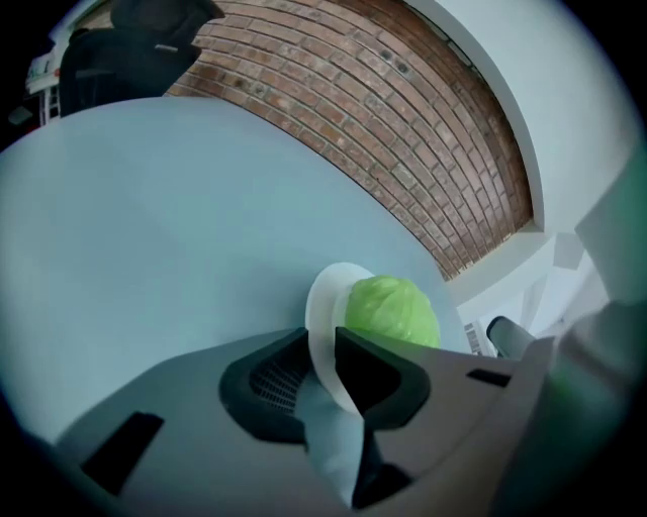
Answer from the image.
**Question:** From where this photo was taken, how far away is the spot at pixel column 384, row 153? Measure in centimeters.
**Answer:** 47.0 cm

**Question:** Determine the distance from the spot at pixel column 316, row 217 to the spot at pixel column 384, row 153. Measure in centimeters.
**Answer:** 46.4 cm

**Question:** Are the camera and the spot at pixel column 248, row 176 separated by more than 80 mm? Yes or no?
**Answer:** Yes

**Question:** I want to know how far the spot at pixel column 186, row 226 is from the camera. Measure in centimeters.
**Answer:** 9.4 cm

